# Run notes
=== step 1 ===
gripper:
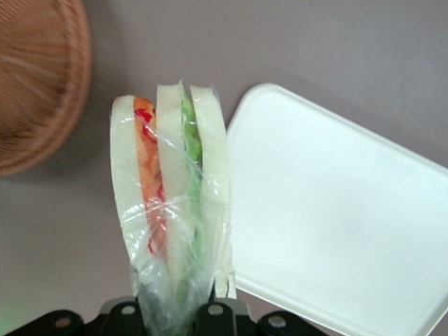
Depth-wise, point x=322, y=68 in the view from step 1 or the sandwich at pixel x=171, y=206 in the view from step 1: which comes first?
sandwich at pixel x=171, y=206 in the view from step 1
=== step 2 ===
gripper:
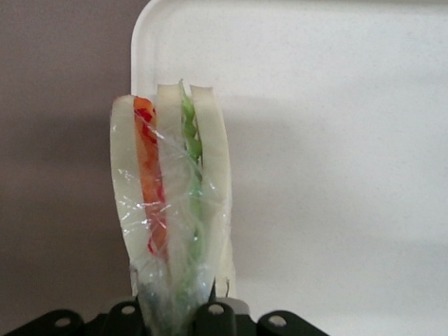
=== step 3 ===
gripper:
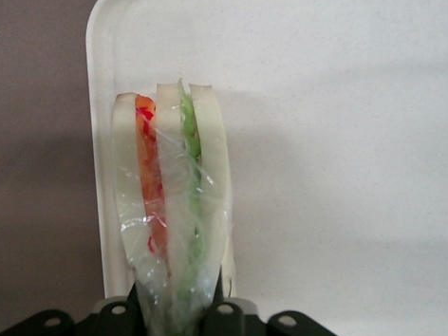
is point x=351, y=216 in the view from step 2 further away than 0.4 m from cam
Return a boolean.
false
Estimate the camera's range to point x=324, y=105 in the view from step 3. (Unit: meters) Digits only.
0.196
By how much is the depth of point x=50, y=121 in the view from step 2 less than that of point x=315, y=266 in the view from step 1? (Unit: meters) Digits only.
0.265
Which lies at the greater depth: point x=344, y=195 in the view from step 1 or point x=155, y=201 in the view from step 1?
point x=344, y=195 in the view from step 1
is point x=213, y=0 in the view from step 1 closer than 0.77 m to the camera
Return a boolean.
true
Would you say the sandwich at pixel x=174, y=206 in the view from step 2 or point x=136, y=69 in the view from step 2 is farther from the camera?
point x=136, y=69 in the view from step 2
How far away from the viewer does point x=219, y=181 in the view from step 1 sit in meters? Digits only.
0.152
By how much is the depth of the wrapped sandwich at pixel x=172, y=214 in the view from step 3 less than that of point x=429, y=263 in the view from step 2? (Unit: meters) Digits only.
0.089
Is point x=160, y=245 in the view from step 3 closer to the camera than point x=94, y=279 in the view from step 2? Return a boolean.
true
